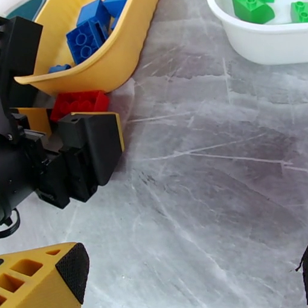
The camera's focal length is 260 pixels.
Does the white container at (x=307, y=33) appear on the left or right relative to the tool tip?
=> Easy: right.
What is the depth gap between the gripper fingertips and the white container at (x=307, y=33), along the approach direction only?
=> Close to 12.0 cm.
